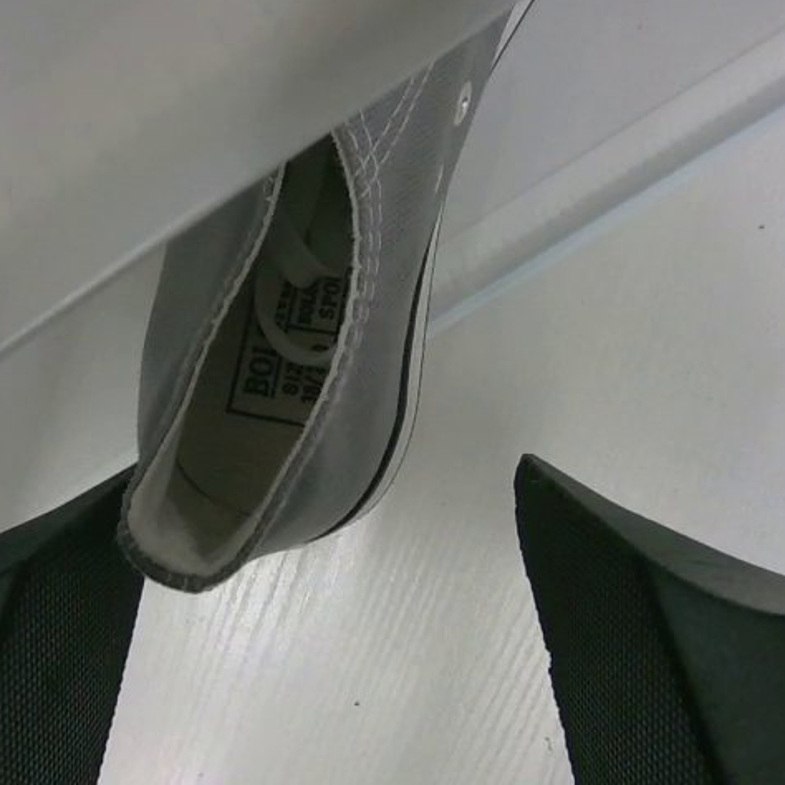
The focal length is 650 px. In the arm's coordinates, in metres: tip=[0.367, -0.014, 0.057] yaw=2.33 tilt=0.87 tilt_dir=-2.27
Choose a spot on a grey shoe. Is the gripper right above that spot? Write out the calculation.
Grey shoe: pixel (297, 388)
Where the gripper would land: (352, 450)
Offset right in the image ≈ -0.010 m
Offset up in the image ≈ 0.020 m
Image right, in the arm's axes = (cos(yaw), sin(yaw)) = (cos(2.33), sin(2.33)) = (-0.688, 0.725)
Image up, in the arm's axes = (-sin(yaw), cos(yaw)) = (-0.725, -0.688)
Move = offset right · image right + offset up · image up = -0.010 · (-0.688, 0.725) + 0.020 · (-0.725, -0.688) = (-0.008, -0.021) m
New position = tip + move = (0.367, -0.014) + (-0.008, -0.021) = (0.359, -0.035) m
Distance to move = √((-0.008)² + (-0.021)²) = 0.022 m
Lined up (within 0.02 m)? 0.022 ≥ 0.02, so no
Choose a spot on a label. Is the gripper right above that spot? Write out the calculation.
Label: pixel (262, 375)
Where the gripper would land: (352, 450)
Offset right in the image ≈ -0.020 m
Offset up in the image ≈ 0.023 m
Image right, in the arm's axes = (cos(yaw), sin(yaw)) = (cos(2.33), sin(2.33)) = (-0.688, 0.725)
Image up, in the arm's axes = (-sin(yaw), cos(yaw)) = (-0.725, -0.688)
Move = offset right · image right + offset up · image up = -0.020 · (-0.688, 0.725) + 0.023 · (-0.725, -0.688) = (-0.003, -0.030) m
New position = tip + move = (0.367, -0.014) + (-0.003, -0.030) = (0.364, -0.044) m
Distance to move = √((-0.003)² + (-0.030)²) = 0.030 m
Lined up (within 0.02 m)? 0.030 ≥ 0.02, so no
